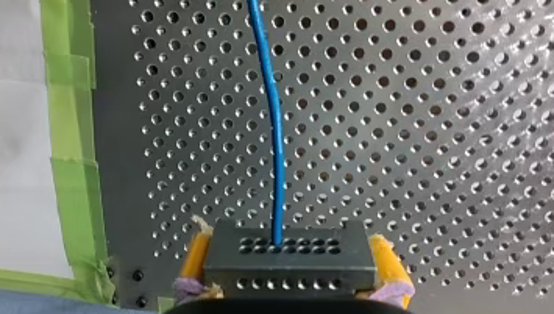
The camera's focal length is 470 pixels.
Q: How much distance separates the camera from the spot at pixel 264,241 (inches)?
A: about 4.8 in
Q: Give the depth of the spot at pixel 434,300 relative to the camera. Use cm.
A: about 40.9 cm
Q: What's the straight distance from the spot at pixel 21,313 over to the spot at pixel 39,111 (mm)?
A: about 261 mm
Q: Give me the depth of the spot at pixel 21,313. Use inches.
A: about 20.8 in
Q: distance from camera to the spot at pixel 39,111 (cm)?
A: about 40.7 cm
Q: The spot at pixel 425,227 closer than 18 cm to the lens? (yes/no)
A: no
